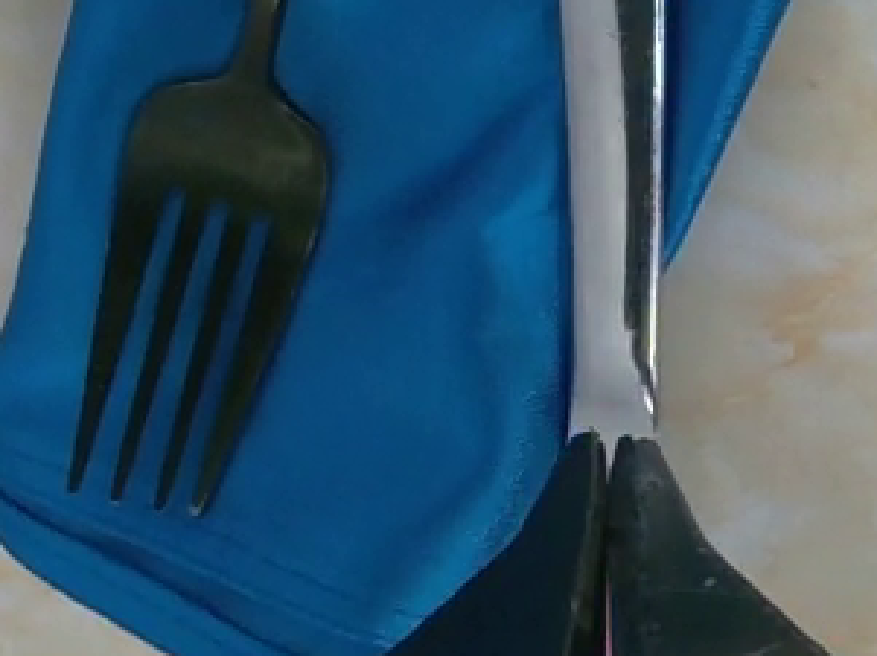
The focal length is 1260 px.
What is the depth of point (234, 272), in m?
0.17
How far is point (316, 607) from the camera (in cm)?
18.2
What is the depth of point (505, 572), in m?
0.10
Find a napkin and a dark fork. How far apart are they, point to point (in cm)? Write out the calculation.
Napkin: pixel (400, 441), depth ≈ 17.9 cm
Dark fork: pixel (219, 150), depth ≈ 16.8 cm
Offset in the image plane ≈ 4.6 cm
Depth offset = 17.9 − 16.8 = 1.1 cm
Total distance = √(offset in the image plane² + depth offset²) = √(4.6² + 1.1²) = 4.7 cm
